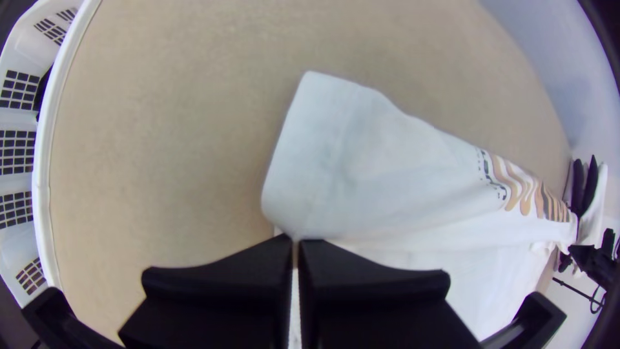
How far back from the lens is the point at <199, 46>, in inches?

4.6 in.

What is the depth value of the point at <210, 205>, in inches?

5.2 in.

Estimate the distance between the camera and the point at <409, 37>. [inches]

5.2 in.

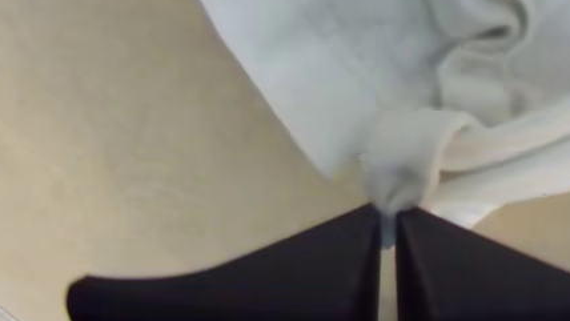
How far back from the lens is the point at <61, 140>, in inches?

5.9 in.

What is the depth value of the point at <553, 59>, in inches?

4.4 in.

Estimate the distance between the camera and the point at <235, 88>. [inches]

5.2 in.

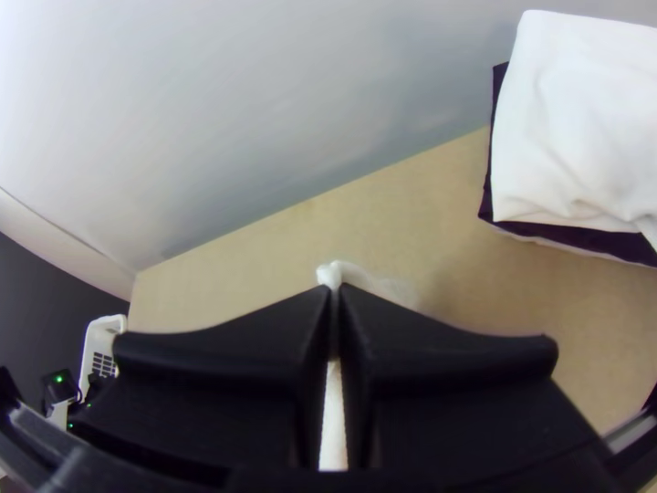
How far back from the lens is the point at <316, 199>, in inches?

19.3 in.

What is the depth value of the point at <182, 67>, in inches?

15.7 in.

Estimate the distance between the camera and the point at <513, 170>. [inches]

8.2 in.

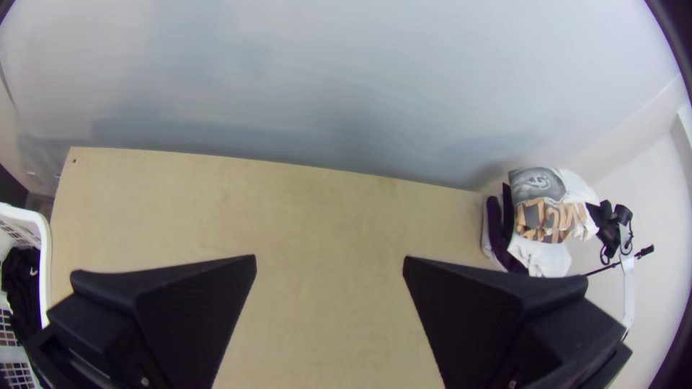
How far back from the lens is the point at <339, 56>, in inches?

13.7 in.

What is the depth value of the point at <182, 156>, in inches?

12.9 in.

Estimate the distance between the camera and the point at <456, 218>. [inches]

20.6 in.

